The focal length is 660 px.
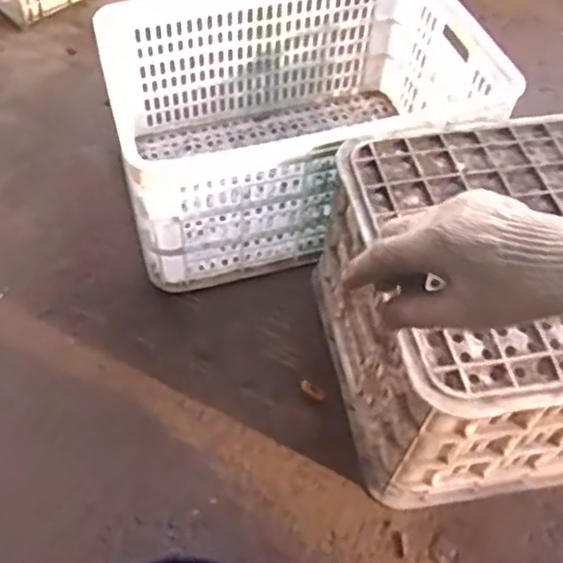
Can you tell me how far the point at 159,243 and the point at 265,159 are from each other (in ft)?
0.614

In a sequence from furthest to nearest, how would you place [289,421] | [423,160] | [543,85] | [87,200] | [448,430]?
[543,85] → [87,200] → [289,421] → [423,160] → [448,430]

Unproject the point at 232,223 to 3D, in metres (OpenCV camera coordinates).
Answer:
(-0.068, -0.080, 0.873)

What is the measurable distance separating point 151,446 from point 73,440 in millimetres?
96

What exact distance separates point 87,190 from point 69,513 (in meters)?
0.474

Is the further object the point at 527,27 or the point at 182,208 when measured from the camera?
the point at 527,27

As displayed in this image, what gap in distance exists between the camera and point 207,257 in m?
0.952

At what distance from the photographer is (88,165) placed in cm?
104.5

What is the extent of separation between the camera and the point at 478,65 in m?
0.901

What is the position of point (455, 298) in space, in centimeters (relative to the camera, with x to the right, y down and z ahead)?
(10.9, 0.9, 44.0)

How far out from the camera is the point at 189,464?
832 millimetres

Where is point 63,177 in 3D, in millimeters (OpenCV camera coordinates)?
(-353, -169, 1029)

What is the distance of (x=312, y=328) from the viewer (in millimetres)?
937

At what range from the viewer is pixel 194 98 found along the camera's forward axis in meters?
1.071

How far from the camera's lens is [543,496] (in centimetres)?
84.3

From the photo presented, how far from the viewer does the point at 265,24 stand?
39.42 inches

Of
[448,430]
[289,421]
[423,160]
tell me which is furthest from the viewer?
[289,421]

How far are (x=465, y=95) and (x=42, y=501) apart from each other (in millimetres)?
766

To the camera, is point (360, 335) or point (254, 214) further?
point (254, 214)

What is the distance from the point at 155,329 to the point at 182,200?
0.198m

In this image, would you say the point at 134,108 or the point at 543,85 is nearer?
the point at 134,108

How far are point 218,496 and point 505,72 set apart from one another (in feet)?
2.081

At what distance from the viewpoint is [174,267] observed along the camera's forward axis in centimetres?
94.9
